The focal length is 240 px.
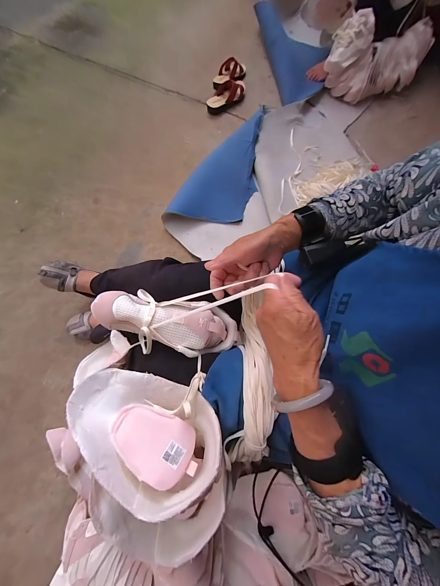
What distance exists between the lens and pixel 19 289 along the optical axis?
802mm

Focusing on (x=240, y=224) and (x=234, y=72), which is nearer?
(x=240, y=224)

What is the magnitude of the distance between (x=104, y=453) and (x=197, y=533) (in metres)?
0.179

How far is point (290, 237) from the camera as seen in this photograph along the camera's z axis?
35.4 cm

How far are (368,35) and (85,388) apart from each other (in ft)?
5.178

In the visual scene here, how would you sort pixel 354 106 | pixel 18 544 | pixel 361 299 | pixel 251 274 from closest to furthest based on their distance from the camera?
pixel 361 299 < pixel 251 274 < pixel 18 544 < pixel 354 106

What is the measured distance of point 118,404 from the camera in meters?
0.366

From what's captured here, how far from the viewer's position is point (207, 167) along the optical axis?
0.906 meters

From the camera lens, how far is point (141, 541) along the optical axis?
34.4cm

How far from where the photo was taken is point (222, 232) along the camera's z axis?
90.5cm

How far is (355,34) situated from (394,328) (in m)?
1.385

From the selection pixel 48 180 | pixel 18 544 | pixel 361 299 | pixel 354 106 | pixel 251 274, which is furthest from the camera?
pixel 354 106

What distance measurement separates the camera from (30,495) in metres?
0.643

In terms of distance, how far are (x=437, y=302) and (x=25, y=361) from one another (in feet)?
3.232

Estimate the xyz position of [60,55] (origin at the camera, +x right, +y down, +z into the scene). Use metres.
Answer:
(-0.824, -1.234, 1.201)

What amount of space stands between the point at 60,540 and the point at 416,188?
1.011 m

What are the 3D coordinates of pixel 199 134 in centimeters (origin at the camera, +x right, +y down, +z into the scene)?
(-9.0, -71.2, 106.0)

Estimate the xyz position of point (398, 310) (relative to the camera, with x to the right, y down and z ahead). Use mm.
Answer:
(176, 16, 246)

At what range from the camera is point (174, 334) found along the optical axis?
39.3 cm

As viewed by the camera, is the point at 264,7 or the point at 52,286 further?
the point at 264,7

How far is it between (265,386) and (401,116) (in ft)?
4.870

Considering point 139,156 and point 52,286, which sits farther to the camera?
point 139,156

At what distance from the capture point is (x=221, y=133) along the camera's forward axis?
3.521 ft
